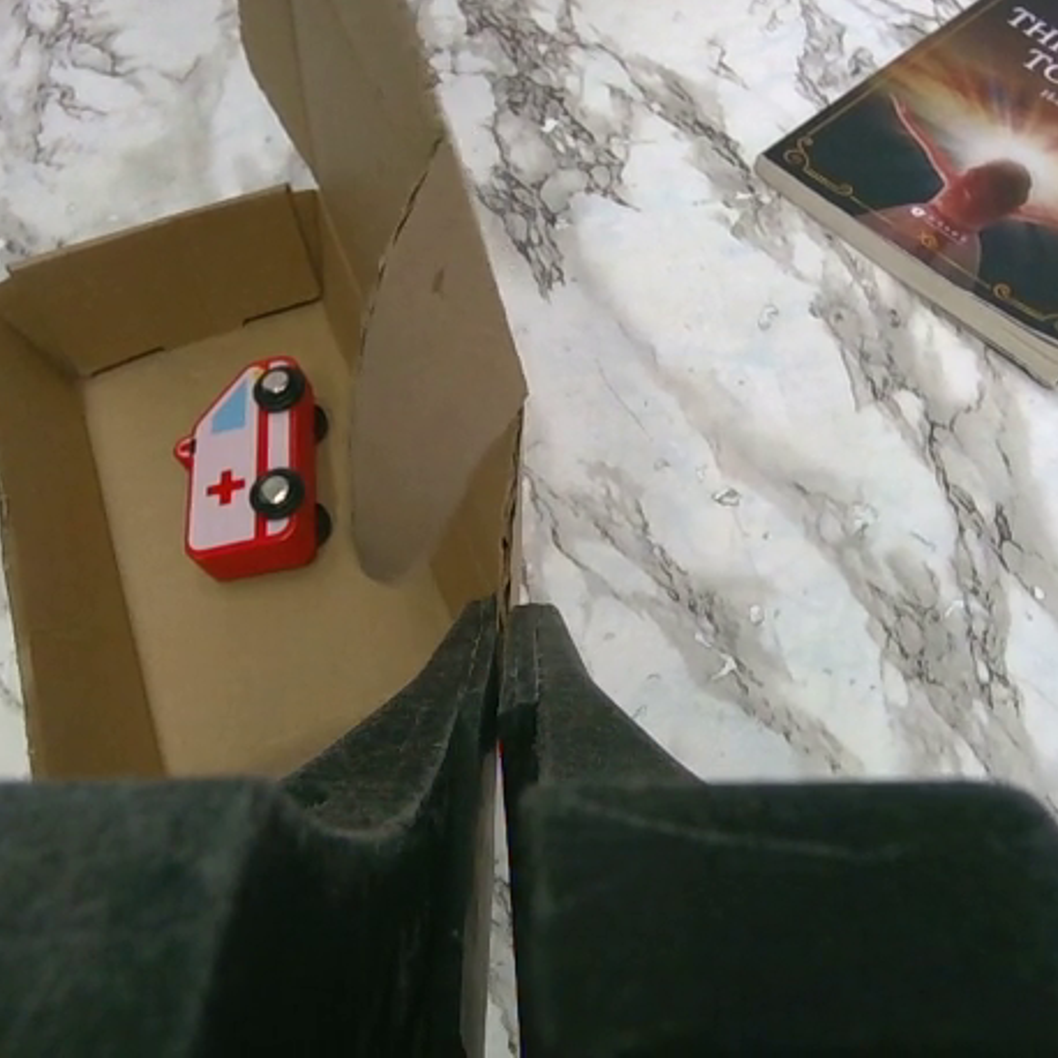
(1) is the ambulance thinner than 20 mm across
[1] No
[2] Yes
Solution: 1
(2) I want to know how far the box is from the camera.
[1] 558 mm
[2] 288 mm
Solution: 2
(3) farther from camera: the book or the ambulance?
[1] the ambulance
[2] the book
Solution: 2
